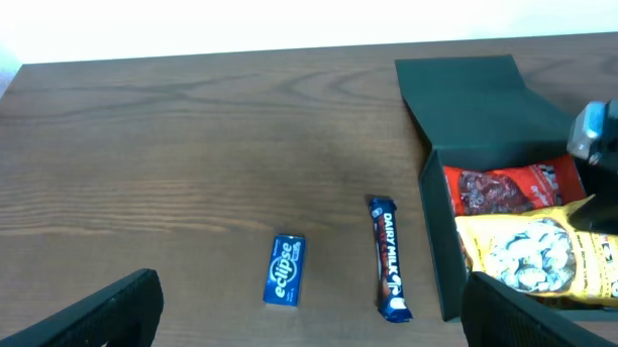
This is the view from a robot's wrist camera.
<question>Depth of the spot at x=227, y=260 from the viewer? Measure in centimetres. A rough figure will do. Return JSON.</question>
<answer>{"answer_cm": 41}</answer>
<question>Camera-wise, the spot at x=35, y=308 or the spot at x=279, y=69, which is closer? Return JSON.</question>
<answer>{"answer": "spot at x=35, y=308"}</answer>
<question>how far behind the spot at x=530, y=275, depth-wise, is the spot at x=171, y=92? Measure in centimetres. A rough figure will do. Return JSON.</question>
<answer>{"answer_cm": 24}</answer>
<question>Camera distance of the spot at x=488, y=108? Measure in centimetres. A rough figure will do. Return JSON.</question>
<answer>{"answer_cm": 46}</answer>
